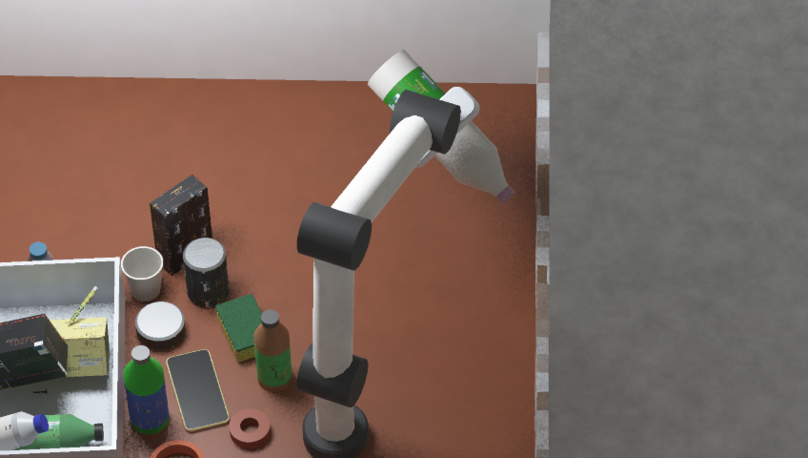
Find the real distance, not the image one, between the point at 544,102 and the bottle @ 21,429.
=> About 1.12 m
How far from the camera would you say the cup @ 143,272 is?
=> About 5.06 m
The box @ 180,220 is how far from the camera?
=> About 4.99 m
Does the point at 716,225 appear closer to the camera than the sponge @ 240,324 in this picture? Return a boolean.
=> False
